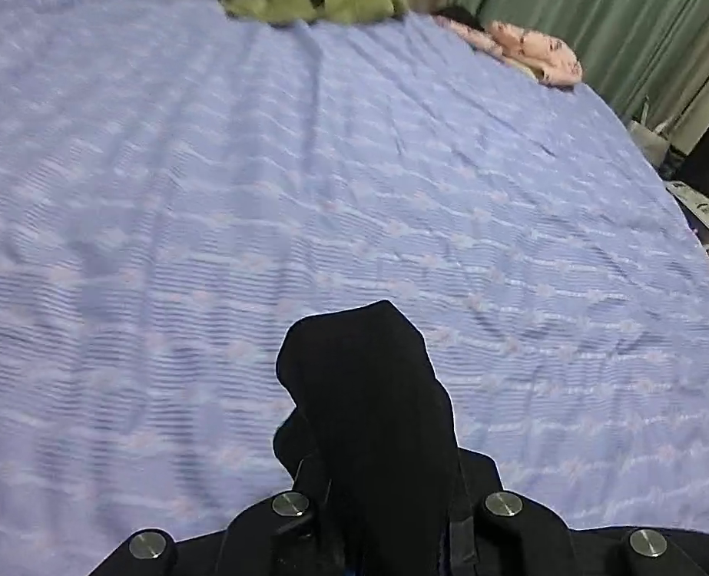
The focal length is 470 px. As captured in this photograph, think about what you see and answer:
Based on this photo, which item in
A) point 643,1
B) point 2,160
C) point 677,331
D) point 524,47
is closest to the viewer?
point 2,160

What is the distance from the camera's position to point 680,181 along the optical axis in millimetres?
1988

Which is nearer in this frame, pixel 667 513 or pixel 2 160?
pixel 667 513

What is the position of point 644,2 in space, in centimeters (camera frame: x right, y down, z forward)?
(134.5, -138.6, 163.5)

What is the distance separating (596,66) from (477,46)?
1266mm

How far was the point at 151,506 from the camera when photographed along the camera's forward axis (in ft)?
1.067

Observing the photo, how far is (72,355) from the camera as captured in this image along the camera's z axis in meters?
0.380

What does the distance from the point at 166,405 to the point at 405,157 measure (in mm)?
477

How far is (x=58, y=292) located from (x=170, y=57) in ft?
1.687

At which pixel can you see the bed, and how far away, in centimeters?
(248,196), 53.9 centimeters

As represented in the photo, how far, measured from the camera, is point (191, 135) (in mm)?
583

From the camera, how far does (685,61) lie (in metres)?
1.850

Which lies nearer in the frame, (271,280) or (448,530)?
(448,530)

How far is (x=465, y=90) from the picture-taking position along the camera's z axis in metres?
0.912

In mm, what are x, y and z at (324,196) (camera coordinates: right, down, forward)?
(-37, -111, 572)

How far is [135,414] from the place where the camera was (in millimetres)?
367

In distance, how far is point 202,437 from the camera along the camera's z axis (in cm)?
37.0

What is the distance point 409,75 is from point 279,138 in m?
0.393

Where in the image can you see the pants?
[372,401]
